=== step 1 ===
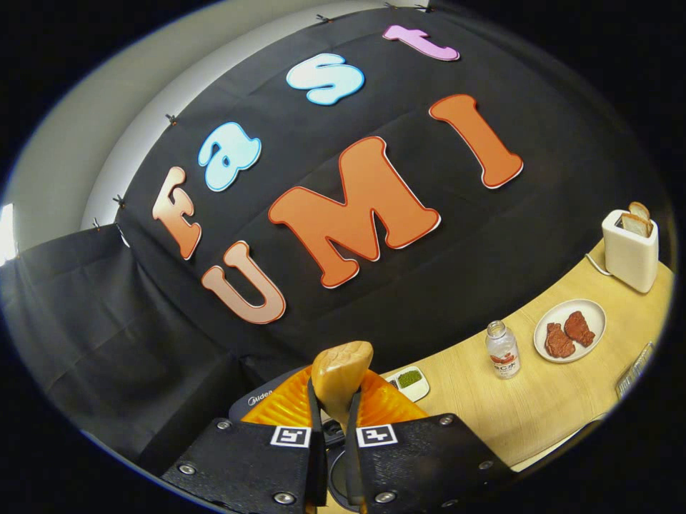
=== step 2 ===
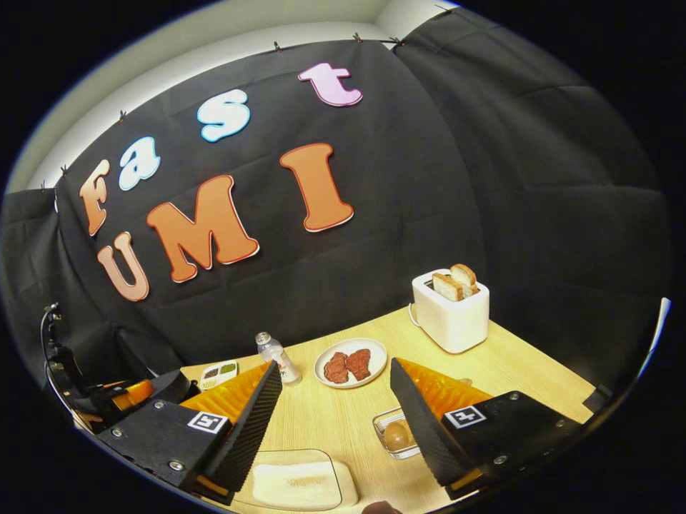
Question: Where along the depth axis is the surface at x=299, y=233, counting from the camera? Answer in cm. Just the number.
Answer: 68.9

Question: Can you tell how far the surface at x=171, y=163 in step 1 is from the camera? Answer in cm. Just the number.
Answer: 58.9

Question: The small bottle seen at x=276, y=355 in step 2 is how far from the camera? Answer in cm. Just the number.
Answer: 48.6

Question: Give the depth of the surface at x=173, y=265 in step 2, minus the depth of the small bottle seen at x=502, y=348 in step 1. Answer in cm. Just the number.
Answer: 30.2

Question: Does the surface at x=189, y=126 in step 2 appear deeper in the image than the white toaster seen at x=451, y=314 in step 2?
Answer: Yes

